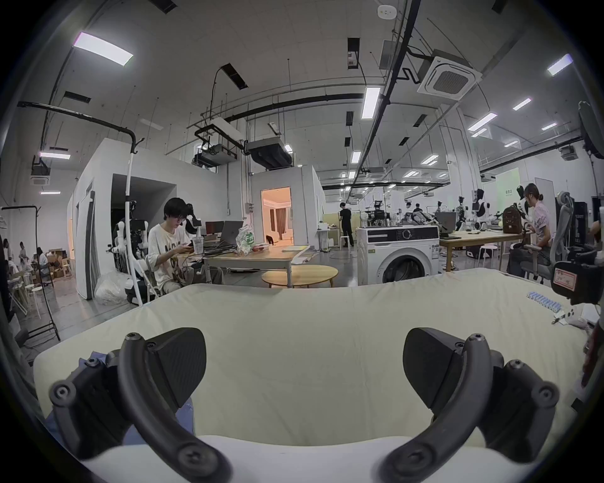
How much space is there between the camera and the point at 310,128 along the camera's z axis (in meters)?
6.426

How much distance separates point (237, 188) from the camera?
5742 millimetres

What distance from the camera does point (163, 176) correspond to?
345.0 centimetres

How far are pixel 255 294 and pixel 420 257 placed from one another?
1142 mm

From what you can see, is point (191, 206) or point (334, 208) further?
point (334, 208)

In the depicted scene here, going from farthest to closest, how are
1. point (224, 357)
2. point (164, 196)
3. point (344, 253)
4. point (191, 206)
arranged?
1. point (344, 253)
2. point (164, 196)
3. point (191, 206)
4. point (224, 357)

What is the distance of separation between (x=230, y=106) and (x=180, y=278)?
5.330 metres

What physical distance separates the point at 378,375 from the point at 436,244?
1.189m

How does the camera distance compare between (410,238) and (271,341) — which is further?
(410,238)

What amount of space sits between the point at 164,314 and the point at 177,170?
493.2 cm

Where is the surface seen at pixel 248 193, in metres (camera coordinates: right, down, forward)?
(-1.948, -1.762, 6.102)

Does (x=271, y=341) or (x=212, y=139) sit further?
(x=212, y=139)

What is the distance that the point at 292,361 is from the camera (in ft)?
1.222

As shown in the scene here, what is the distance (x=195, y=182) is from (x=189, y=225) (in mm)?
2372

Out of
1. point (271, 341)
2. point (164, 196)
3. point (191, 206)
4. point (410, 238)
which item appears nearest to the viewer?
point (271, 341)

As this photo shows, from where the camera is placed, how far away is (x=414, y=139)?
6.720 metres

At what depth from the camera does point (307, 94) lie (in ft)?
13.300

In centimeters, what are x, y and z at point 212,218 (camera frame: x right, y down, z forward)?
(-287.7, -75.1, 523.9)

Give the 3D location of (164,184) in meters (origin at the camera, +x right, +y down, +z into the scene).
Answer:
(-3.604, -1.512, 3.627)

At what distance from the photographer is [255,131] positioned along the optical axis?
19.955ft

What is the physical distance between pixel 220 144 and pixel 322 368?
576.3 cm

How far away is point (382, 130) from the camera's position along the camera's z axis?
651.7 centimetres

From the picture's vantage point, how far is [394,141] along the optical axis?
6.972m
